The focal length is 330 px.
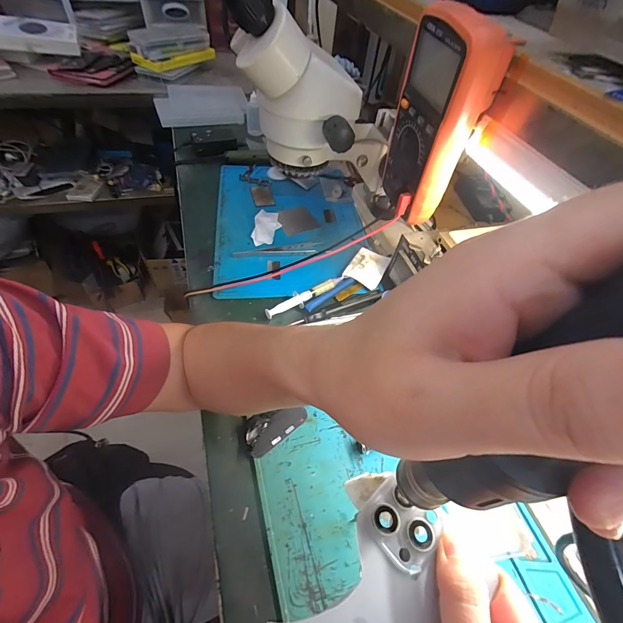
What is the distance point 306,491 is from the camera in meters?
0.317

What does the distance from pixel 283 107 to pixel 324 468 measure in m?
0.392

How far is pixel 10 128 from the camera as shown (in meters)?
0.970

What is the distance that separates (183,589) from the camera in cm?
43.0

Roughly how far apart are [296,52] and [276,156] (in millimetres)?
121

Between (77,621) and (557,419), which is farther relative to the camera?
(77,621)

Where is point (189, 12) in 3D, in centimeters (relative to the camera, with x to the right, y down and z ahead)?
(-32.0, -78.6, 85.8)

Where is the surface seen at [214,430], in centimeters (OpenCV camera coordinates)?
(-10.2, 12.5, 34.2)

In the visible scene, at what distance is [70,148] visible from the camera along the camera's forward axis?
39.75 inches

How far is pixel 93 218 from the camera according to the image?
1.380 m

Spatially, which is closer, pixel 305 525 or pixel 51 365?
pixel 51 365

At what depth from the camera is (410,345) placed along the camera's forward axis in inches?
3.52

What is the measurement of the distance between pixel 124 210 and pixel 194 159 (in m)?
0.861

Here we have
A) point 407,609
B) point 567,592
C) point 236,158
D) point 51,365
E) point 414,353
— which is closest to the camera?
point 414,353

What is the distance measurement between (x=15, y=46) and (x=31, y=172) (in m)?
0.301

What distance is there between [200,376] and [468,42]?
1.076ft

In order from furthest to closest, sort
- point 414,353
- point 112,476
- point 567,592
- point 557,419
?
point 112,476, point 567,592, point 414,353, point 557,419

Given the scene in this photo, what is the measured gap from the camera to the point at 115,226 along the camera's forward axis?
141.9 cm

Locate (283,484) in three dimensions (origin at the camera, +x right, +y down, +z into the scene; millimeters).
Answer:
(-27, 168, 318)

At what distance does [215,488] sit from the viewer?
31.4 centimetres

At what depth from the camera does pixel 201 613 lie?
1.459 feet

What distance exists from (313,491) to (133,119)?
1261 mm

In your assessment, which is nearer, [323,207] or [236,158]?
[323,207]
